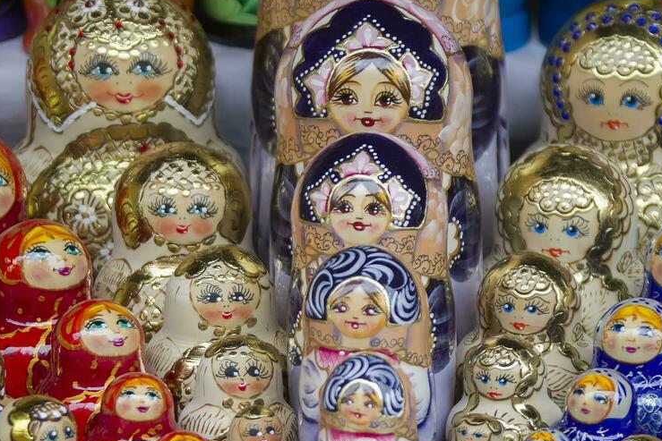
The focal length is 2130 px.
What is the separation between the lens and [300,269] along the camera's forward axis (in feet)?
8.68

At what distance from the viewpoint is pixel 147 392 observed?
8.38ft

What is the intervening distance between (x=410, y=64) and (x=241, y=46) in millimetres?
792

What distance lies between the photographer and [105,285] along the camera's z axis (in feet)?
9.65

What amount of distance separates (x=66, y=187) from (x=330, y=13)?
0.52 meters

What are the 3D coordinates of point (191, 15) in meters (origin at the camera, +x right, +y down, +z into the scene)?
(-0.20, -0.30, 3.11)

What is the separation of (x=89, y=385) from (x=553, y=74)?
0.85m

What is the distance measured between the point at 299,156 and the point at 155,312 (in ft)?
0.97

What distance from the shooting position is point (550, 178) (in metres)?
2.84

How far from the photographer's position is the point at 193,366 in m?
2.73

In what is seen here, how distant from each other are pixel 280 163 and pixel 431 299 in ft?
1.10

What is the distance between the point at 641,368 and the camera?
266 cm

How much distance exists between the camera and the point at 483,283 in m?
2.76

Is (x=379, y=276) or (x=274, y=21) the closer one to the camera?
(x=379, y=276)

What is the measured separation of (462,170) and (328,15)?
268 millimetres

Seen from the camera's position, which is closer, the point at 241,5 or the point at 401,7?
the point at 401,7

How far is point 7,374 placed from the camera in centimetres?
277

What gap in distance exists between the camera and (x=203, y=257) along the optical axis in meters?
2.77

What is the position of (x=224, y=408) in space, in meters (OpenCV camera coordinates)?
(-0.13, 0.23, 2.64)

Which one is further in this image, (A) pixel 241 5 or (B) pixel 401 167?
(A) pixel 241 5

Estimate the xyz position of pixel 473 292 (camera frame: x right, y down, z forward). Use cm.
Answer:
(19, 10, 283)
